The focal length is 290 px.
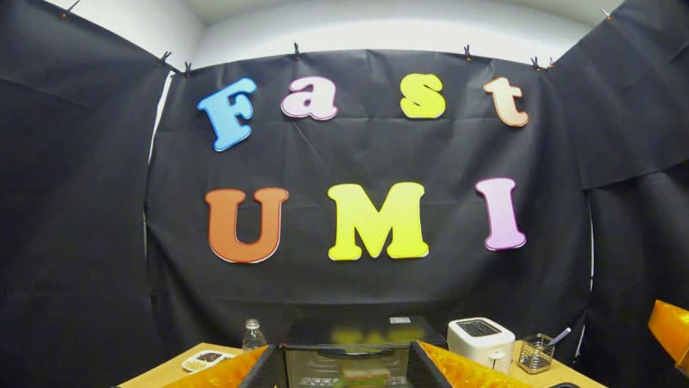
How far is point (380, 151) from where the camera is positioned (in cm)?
102.0

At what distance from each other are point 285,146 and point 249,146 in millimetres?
143

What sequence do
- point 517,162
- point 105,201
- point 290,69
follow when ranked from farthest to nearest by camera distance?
point 290,69, point 517,162, point 105,201

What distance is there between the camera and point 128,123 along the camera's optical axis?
2.773 feet

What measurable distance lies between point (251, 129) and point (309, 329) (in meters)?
0.861

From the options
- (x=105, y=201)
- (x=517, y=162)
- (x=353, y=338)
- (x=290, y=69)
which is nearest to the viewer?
(x=353, y=338)

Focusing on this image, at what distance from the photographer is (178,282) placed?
0.879 m

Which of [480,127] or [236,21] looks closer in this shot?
[480,127]

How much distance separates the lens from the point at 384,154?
1017 mm

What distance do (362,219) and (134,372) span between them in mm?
1061

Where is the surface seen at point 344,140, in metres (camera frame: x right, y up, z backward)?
(-0.002, 0.221, -1.037)

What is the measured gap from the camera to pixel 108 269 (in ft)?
2.249

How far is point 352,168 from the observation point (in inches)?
39.64

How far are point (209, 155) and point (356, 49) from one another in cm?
85.4

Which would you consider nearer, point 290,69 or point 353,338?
point 353,338

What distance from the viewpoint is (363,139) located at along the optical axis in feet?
3.400

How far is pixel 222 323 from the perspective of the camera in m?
0.839

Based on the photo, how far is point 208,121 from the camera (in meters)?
1.097

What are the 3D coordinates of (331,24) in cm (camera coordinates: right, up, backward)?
(-6.7, 102.0, -127.7)

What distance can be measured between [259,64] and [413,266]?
1.166 m

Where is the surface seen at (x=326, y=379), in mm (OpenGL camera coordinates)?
(-34, -397, -441)

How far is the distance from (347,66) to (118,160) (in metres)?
1.010

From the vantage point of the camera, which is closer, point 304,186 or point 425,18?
point 304,186
